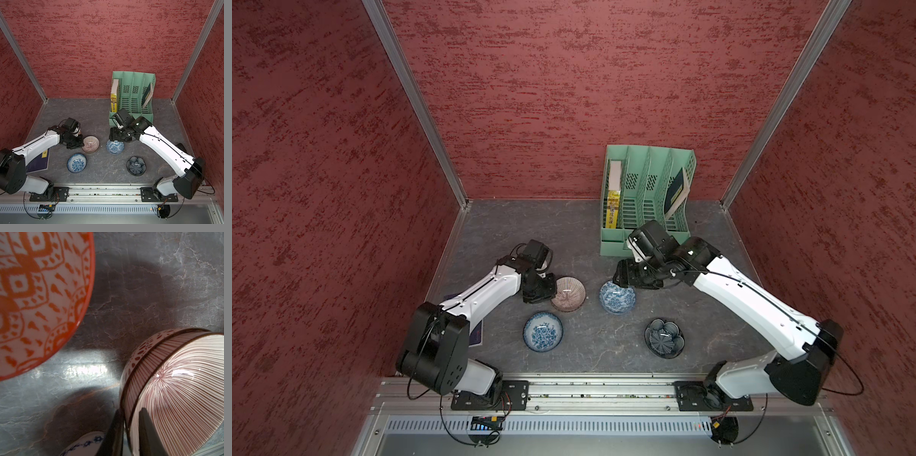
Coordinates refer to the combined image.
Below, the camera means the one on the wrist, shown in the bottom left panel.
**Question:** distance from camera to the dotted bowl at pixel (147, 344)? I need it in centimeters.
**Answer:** About 9 cm

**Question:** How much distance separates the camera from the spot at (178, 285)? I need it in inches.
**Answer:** About 5 in

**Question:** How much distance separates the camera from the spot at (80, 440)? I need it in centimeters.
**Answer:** About 14 cm

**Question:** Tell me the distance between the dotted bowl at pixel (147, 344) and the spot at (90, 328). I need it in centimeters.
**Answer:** About 6 cm

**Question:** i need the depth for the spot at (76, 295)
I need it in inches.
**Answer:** About 3 in

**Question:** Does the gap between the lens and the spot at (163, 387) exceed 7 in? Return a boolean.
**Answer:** False

